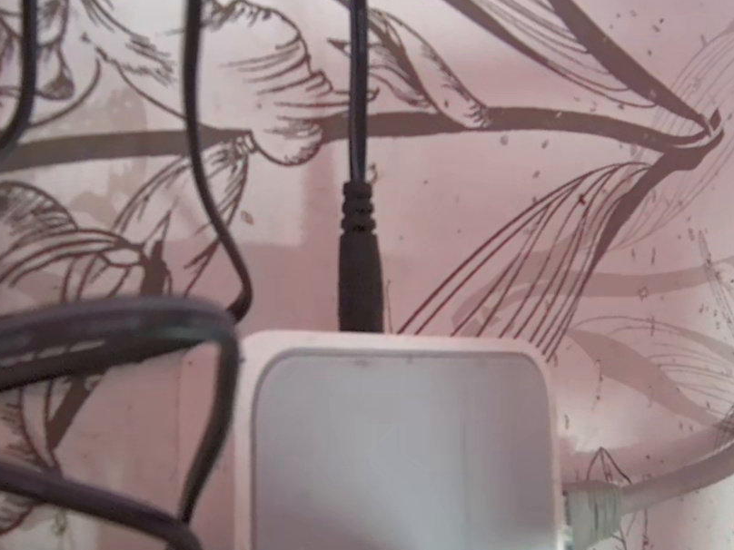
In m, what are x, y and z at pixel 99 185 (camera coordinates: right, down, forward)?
(-0.044, -0.013, 0.096)

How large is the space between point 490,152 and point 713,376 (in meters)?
0.111

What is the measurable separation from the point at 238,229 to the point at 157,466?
0.041m

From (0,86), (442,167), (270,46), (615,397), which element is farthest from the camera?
(615,397)

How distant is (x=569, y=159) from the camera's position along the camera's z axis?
0.175 metres

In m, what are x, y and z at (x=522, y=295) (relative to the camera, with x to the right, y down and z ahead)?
(0.037, 0.005, 0.156)

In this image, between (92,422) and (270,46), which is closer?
(92,422)

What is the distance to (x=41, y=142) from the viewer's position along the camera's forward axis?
9.2 centimetres

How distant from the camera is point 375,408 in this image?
97 millimetres

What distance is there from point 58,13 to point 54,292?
4.2 centimetres

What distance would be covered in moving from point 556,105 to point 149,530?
0.143 meters

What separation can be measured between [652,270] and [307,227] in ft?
0.399

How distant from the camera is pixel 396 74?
0.459 feet

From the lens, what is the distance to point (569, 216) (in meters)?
0.172

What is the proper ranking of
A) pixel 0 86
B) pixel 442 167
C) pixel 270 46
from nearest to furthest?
pixel 0 86 → pixel 270 46 → pixel 442 167

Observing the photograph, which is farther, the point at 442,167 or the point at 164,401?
the point at 442,167

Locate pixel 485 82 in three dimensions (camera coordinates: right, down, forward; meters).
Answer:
(0.028, -0.044, 0.158)

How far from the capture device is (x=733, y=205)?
0.756 feet

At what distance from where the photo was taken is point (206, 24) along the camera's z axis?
0.113 m

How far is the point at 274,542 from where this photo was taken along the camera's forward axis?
0.271ft

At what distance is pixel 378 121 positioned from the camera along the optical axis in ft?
0.442

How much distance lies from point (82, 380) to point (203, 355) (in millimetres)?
20

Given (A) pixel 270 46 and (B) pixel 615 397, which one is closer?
(A) pixel 270 46
